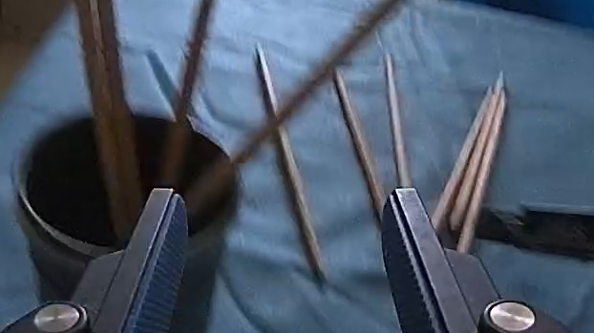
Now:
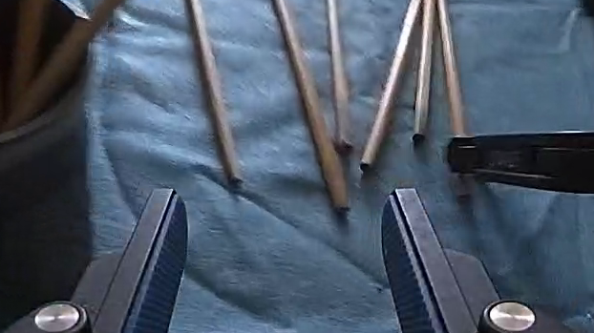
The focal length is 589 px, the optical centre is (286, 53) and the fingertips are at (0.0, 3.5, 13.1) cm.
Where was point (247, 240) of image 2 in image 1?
[333, 326]
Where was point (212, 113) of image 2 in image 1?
[297, 214]
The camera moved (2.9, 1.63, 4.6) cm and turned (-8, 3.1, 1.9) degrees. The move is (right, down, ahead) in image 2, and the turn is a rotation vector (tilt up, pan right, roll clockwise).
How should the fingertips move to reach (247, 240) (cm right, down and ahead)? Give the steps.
In image 1: (333, 326)
Lens distortion: too large to triangulate
Estimated depth ≈ 24.3 cm
Right of the camera ≈ -1.7 cm
Down from the camera ≈ 8.0 cm
From the fingertips = (right, down, depth) − fingertips = (-1.7, 8.0, 24.3) − (0.0, 3.5, 13.1) = (-1.7, 4.5, 11.2) cm
Between the fingers? no
